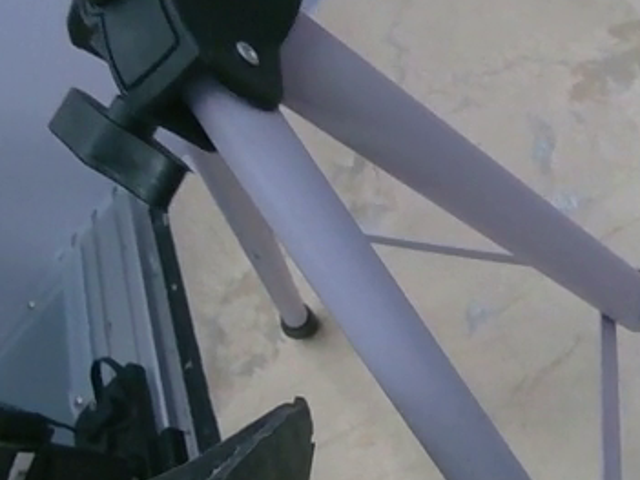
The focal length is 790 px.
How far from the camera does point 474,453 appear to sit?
140 millimetres

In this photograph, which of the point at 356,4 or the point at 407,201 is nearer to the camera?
the point at 407,201

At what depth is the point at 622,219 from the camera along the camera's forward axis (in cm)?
33.7

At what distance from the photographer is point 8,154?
681 mm

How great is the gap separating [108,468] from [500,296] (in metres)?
0.264

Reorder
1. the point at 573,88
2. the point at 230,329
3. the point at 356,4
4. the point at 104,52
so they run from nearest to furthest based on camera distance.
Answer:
1. the point at 104,52
2. the point at 573,88
3. the point at 230,329
4. the point at 356,4

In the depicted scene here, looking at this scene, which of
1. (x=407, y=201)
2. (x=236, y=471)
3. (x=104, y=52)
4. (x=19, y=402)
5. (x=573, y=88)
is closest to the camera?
(x=236, y=471)

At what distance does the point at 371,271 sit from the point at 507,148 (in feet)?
0.950

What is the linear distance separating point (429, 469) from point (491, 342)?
0.065 metres

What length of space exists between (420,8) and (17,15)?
0.292m

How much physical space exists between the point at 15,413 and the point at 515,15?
13.74 inches

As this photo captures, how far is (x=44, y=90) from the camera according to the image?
653mm

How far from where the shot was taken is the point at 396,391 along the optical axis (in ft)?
0.463

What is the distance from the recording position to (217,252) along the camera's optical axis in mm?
584

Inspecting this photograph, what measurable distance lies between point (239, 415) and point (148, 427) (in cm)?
8.2

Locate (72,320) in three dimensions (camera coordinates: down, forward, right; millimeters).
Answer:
(64, 691, -192)

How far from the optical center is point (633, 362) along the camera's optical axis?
1.009ft

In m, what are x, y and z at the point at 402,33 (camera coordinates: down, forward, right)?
(-0.137, 0.524, 0.055)

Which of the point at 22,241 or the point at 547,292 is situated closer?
the point at 547,292

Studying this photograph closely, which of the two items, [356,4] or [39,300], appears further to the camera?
[39,300]

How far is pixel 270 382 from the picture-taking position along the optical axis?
48.1 centimetres

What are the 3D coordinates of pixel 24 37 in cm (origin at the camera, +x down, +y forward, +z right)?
(-14.7, 62.6, -20.8)

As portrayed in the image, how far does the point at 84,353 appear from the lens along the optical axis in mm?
652
